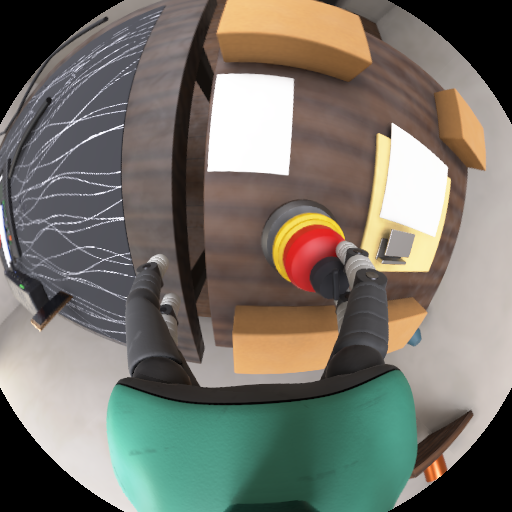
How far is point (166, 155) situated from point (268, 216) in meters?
0.145

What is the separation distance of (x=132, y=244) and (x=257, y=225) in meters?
0.181

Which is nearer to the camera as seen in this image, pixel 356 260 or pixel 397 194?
pixel 356 260

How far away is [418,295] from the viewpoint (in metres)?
0.269

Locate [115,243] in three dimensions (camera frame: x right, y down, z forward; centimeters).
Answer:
(-21.1, -1.9, 20.1)

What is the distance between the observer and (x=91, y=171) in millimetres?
151

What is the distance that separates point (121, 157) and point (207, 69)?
0.417 m

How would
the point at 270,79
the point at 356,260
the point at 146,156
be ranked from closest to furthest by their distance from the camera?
the point at 356,260 < the point at 270,79 < the point at 146,156

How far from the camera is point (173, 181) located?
0.589 feet

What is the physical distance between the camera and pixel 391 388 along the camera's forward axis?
0.021 metres

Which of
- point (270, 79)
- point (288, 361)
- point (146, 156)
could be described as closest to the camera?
point (270, 79)

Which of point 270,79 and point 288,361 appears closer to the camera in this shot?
point 270,79

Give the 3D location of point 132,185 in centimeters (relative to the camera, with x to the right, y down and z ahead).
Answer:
(-16.0, -9.1, 17.2)

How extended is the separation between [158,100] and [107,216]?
0.572ft

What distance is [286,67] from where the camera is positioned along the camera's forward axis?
116mm

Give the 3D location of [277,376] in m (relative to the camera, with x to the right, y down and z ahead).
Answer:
(0.123, 0.687, 0.819)

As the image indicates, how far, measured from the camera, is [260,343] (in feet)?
0.666

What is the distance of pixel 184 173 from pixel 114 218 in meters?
0.121

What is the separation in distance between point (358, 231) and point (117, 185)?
333 millimetres

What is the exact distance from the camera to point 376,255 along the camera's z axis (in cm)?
21.1

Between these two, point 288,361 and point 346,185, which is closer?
point 346,185

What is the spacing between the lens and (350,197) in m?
0.187

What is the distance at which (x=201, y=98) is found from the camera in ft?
2.080
